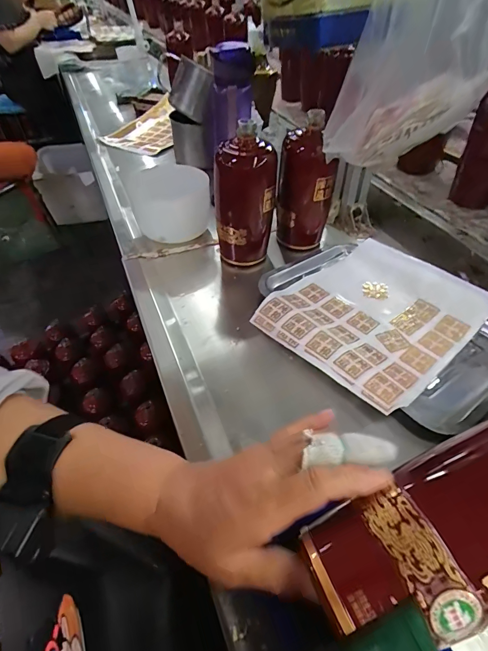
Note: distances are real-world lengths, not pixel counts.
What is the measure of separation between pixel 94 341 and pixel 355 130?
90.4 cm

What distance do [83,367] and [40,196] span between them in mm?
1068

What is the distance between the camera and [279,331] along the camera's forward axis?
1.431 feet

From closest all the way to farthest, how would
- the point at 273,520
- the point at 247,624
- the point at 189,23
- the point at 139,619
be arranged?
the point at 273,520, the point at 247,624, the point at 139,619, the point at 189,23

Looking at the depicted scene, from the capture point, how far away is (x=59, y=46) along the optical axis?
1.48 m

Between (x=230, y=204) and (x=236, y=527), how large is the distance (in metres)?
0.43

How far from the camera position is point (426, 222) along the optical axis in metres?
0.58

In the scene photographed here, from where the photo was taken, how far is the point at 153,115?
3.049 ft

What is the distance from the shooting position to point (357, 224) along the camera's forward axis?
2.037 feet

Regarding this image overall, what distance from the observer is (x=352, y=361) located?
0.40 meters

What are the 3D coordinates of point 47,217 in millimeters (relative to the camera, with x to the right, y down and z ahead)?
(-945, -521, 1727)

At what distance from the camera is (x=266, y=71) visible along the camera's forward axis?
77.1 cm

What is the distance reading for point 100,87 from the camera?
1506 mm

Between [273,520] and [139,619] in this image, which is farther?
[139,619]

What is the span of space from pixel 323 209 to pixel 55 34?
5.299 ft

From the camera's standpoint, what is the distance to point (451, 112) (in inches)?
16.37

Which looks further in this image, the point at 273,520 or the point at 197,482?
the point at 197,482

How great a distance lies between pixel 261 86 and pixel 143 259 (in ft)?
1.65

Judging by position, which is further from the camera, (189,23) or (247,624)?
(189,23)

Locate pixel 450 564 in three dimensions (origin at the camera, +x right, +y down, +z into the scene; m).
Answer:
(0.103, 0.119, 0.178)

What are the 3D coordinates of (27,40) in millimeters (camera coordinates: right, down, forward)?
(-883, -1163, 1462)

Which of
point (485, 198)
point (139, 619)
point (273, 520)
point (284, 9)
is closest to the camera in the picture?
point (273, 520)

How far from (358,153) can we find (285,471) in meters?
0.42
